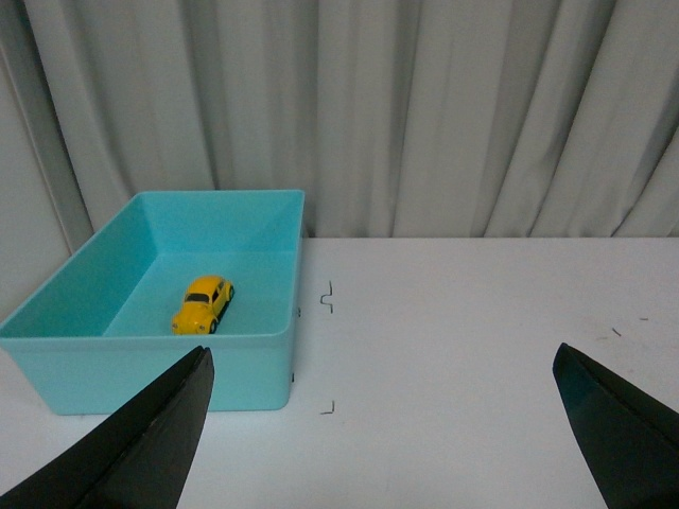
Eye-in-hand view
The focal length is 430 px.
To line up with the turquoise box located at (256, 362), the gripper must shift left.
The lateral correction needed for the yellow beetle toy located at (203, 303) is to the left.
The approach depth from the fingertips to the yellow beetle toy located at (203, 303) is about 29.8 centimetres.
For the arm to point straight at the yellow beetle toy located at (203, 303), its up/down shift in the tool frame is 20.1 centimetres down.
